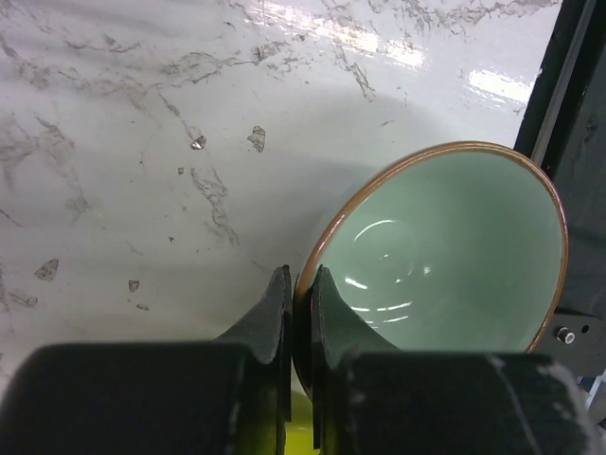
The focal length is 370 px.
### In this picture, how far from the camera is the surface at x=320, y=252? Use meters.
approximately 0.115 m

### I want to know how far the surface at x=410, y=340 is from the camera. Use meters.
approximately 0.175 m

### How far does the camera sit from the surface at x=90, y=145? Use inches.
approximately 5.7 in

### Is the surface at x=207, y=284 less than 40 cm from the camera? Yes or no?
yes

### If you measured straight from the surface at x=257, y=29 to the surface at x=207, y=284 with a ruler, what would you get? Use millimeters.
approximately 114 mm

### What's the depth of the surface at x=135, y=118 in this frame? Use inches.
approximately 5.8 in

